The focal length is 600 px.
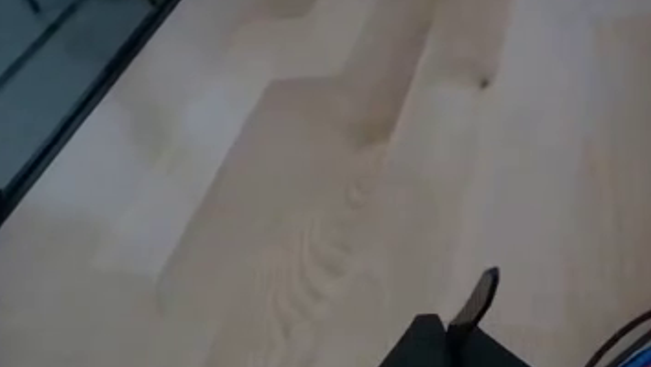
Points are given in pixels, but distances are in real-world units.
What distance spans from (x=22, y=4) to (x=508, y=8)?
2.833m

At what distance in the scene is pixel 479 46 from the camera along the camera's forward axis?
12.17 inches

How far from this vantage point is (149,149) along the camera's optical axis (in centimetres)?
33.9

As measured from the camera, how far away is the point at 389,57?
1.075ft

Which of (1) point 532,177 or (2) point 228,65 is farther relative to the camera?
(2) point 228,65

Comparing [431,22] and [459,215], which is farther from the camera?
[431,22]

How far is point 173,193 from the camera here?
1.002ft

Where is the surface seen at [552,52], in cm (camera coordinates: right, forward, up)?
(11.1, 28.8, 6.4)

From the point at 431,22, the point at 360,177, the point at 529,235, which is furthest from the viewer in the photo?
the point at 431,22

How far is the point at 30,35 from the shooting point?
2.472 meters

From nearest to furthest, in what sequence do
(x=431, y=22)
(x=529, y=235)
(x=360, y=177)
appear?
(x=529, y=235) → (x=360, y=177) → (x=431, y=22)

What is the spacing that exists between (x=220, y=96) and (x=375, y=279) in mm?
171

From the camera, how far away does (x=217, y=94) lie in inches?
14.04

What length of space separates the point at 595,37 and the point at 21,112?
209.7 centimetres

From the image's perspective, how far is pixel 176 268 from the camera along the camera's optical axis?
26.8cm

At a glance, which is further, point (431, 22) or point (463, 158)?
point (431, 22)

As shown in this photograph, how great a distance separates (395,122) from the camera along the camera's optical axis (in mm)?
290

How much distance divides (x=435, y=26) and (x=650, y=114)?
13.3cm

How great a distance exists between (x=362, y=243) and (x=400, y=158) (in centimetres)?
4.9

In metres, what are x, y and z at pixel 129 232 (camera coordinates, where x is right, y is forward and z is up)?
(-0.093, 0.295, -0.024)

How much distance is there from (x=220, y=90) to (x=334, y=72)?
0.070 m

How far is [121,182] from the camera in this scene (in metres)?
0.326

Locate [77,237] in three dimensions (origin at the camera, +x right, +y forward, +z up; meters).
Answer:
(-0.121, 0.305, -0.027)
